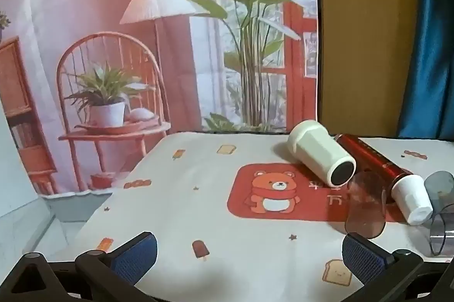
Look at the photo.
If I stand where the camera is, which way do I move my hand to go from the white cap located at [413, 200] to the white cup located at [321, 152], left or right? Answer: Left
If the image is turned a quarter turn clockwise, does the white cup located at [321, 152] end up higher or lower than the white cap located at [413, 200]? Answer: Higher
Suppose the image is a map with north at the top. Is the white cap located at [413, 200] north of the white cup located at [321, 152]? Answer: No
In pixel coordinates with the origin at the top-left and y increasing downward, which has the smaller y value: the translucent brown cup located at [365, 204] or the white cup located at [321, 152]? Answer: The white cup
